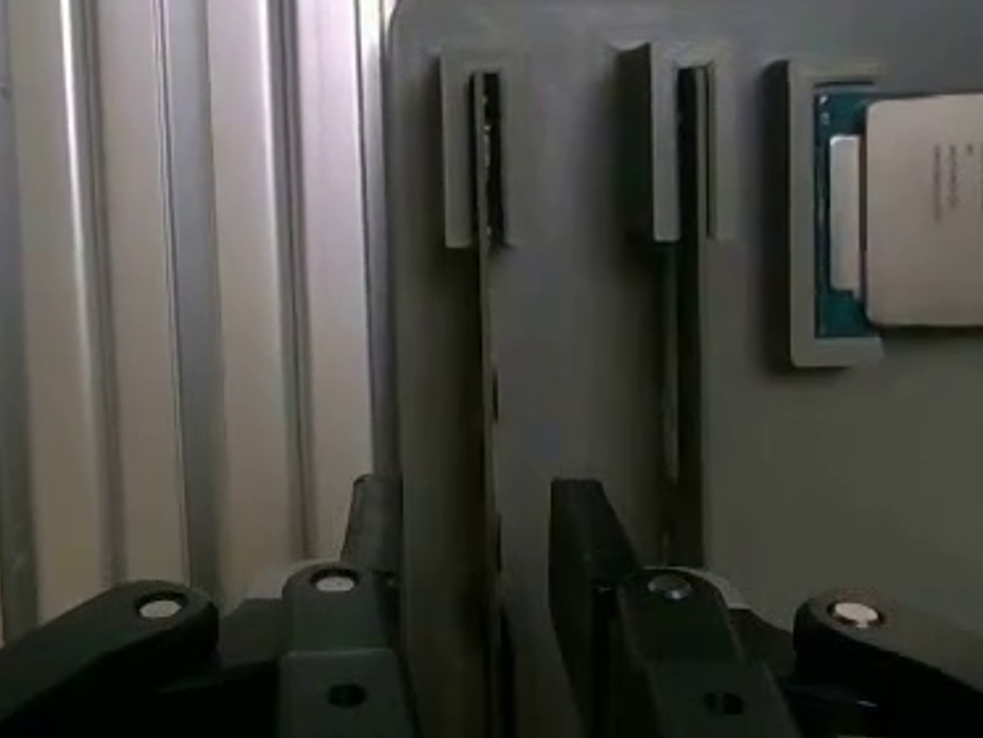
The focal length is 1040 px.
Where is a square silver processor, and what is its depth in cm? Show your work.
Location: (963, 214)
Endpoints: (965, 96), (965, 325)
Apparent size = 325 - 96 = 229 px
True size ~ 4.2 cm
Distance from the camera = focal length * true size / apparent size = 1040 * 4.2 / 229 = 19.1 cm
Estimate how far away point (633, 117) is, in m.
0.195
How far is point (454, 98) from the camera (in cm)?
18.5
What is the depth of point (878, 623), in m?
0.101
